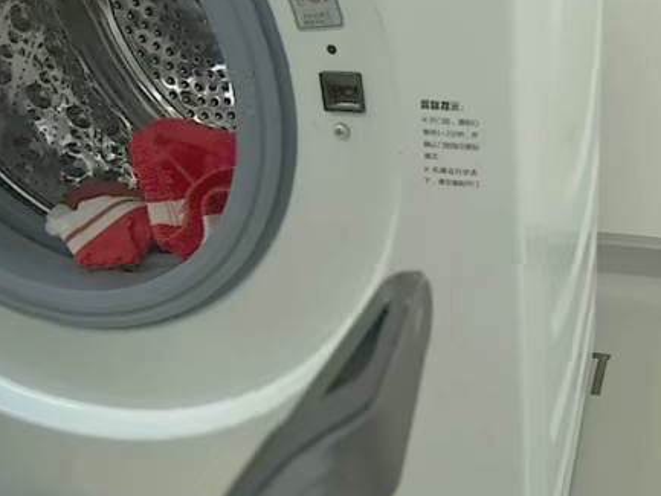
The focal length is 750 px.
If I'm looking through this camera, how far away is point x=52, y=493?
Roughly 58.4 cm.
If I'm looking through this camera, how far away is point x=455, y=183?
Roughly 35.2 cm.
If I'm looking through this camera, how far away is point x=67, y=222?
Roughly 54.3 cm.
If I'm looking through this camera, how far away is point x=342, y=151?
Roughly 38.6 cm.
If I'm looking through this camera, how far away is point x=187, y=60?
Roughly 78.8 cm.
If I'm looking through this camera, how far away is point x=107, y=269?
Roughly 54.3 cm.
